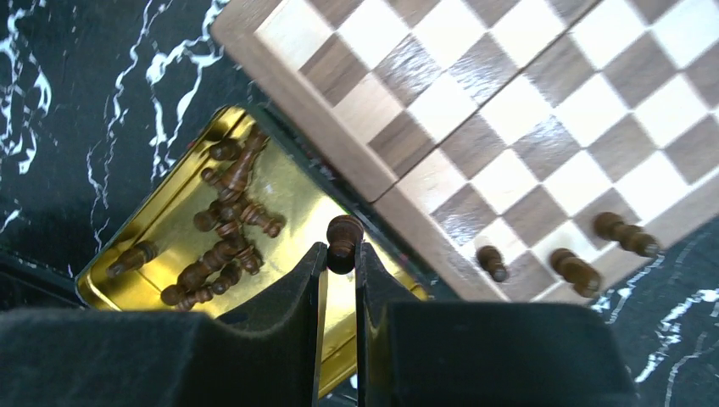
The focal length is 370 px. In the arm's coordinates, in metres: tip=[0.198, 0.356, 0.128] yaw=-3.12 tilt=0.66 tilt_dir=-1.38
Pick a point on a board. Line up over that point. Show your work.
Board: pixel (510, 118)
Spot straight below the gripper: (358, 214)
Gap right in the image ≈ 0.085 m
Gap up in the image ≈ 0.053 m
Image right, in the arm's axes = (cos(yaw), sin(yaw)) = (cos(-3.12), sin(-3.12)) = (-1.000, -0.022)
Image up, in the arm's axes = (-sin(yaw), cos(yaw)) = (0.022, -1.000)
Move = gap right × image right + gap up × image up = 0.085 × (-1.000, -0.022) + 0.053 × (0.022, -1.000) = (-0.084, -0.055) m
Goal = tip + move = (0.198, 0.356) + (-0.084, -0.055) = (0.114, 0.301) m
Distance to move = √((-0.084)² + (-0.055)²) = 0.100 m
Lined up before moving (within 0.02 m)? 0.100 ≥ 0.02, so no
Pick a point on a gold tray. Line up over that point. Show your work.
Gold tray: pixel (283, 188)
Spot straight below the gripper: (358, 214)
Gap right in the image ≈ -0.058 m
Gap up in the image ≈ 0.005 m
Image right, in the arm's axes = (cos(yaw), sin(yaw)) = (cos(-3.12), sin(-3.12)) = (-1.000, -0.022)
Image up, in the arm's axes = (-sin(yaw), cos(yaw)) = (0.022, -1.000)
Move = gap right × image right + gap up × image up = -0.058 × (-1.000, -0.022) + 0.005 × (0.022, -1.000) = (0.058, -0.004) m
Goal = tip + move = (0.198, 0.356) + (0.058, -0.004) = (0.256, 0.352) m
Distance to move = √(0.058² + (-0.004)²) = 0.058 m
Lined up before moving (within 0.02 m)? 0.058 ≥ 0.02, so no
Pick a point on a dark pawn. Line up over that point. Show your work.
Dark pawn: pixel (638, 242)
Spot straight below the gripper: (358, 214)
Gap right in the image ≈ 0.147 m
Gap up in the image ≈ -0.009 m
Image right, in the arm's axes = (cos(yaw), sin(yaw)) = (cos(-3.12), sin(-3.12)) = (-1.000, -0.022)
Image up, in the arm's axes = (-sin(yaw), cos(yaw)) = (0.022, -1.000)
Move = gap right × image right + gap up × image up = 0.147 × (-1.000, -0.022) + (-0.009) × (0.022, -1.000) = (-0.147, 0.006) m
Goal = tip + move = (0.198, 0.356) + (-0.147, 0.006) = (0.051, 0.362) m
Distance to move = √((-0.147)² + 0.006²) = 0.147 m
Lined up before moving (within 0.02 m)? 0.147 ≥ 0.02, so no
